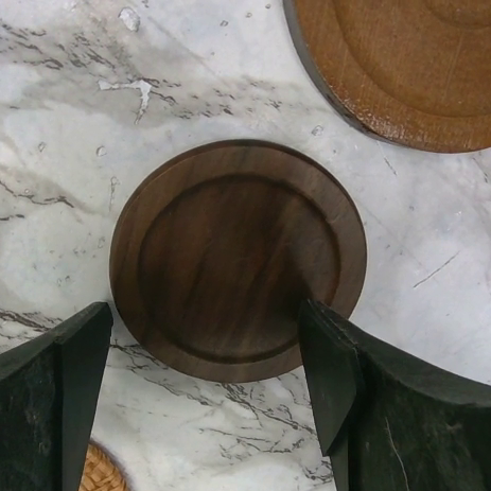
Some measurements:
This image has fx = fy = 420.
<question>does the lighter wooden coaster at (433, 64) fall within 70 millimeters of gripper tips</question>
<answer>No.</answer>
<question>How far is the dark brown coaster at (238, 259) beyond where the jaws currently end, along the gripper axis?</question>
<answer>1.0 centimeters.</answer>
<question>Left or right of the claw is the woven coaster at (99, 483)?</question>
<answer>Left.</answer>
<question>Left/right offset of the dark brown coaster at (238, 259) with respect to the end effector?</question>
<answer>1.2 centimeters right.</answer>
